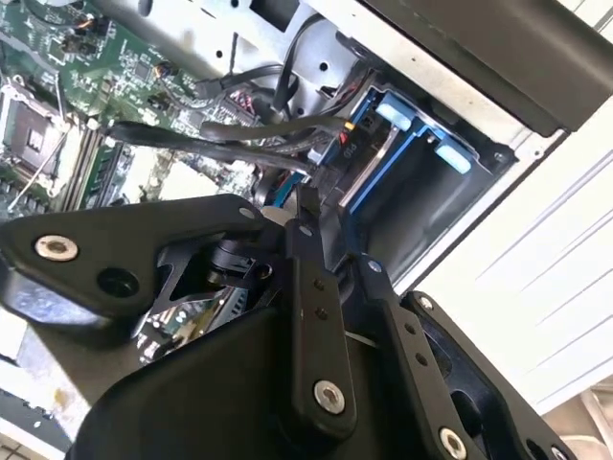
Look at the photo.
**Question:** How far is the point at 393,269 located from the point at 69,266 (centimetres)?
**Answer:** 17.6 cm.

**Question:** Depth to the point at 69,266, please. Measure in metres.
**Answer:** 0.065 m.

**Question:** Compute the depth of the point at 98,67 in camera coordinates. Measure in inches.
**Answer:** 12.8 in.

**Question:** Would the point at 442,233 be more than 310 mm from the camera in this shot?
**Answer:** No.

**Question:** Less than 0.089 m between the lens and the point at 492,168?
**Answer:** No.

